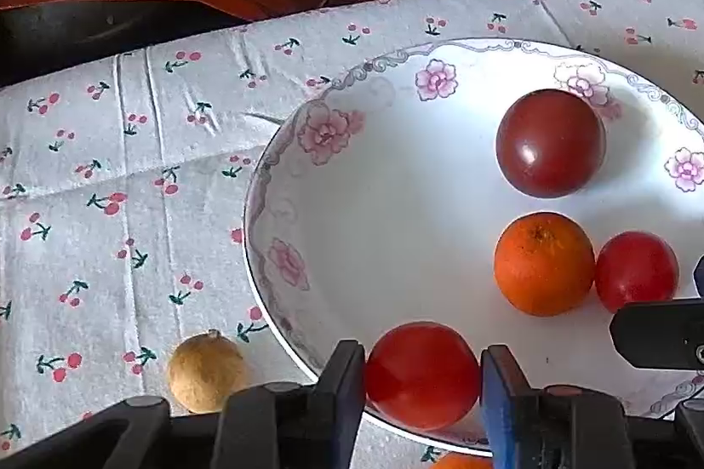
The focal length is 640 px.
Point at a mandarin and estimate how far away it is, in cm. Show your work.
Pixel: (543, 263)
Edge pixels: (544, 212), (544, 317)
Size in the image = 317 - 212 = 105 px
Physical size ~ 3.4 cm
Distance = focal length * physical size / size in the image = 640 * 3.4 / 105 = 20.7 cm
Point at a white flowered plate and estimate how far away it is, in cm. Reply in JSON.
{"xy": [386, 216], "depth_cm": 24.1}
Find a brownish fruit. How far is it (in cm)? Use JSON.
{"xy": [207, 374], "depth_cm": 18.3}
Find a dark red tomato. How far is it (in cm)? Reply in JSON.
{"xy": [550, 141], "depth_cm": 22.5}
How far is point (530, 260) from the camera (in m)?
0.20
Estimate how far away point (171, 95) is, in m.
0.29
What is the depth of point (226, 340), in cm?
19.6
